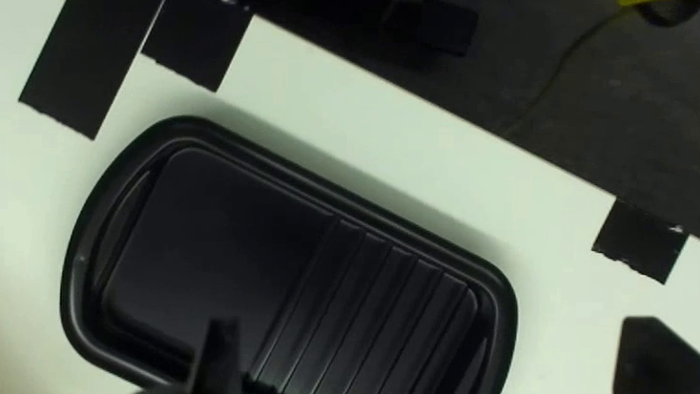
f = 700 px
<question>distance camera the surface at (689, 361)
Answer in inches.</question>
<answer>5.4</answer>
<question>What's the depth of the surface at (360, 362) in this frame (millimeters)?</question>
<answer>419</answer>
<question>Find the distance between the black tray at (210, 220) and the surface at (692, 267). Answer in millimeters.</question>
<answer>292</answer>
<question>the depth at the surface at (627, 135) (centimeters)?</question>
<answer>124.3</answer>
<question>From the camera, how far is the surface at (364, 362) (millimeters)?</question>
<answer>418</answer>
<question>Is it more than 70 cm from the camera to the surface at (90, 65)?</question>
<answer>no</answer>
